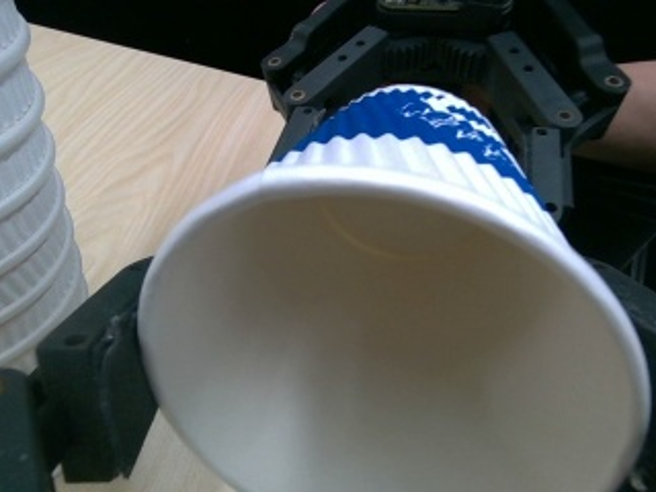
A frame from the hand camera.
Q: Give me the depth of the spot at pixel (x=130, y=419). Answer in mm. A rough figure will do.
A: 66 millimetres
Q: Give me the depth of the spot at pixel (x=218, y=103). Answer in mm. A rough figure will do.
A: 437 millimetres
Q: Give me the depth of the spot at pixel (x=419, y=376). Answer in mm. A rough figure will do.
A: 93 millimetres
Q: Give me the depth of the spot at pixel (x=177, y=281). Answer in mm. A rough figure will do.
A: 69 millimetres
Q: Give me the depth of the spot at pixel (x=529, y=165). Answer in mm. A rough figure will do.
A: 123 millimetres
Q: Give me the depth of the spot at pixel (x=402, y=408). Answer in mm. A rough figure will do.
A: 90 millimetres
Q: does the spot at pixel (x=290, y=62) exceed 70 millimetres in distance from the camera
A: yes
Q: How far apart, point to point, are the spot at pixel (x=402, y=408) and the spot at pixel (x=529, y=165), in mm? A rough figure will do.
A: 76 millimetres
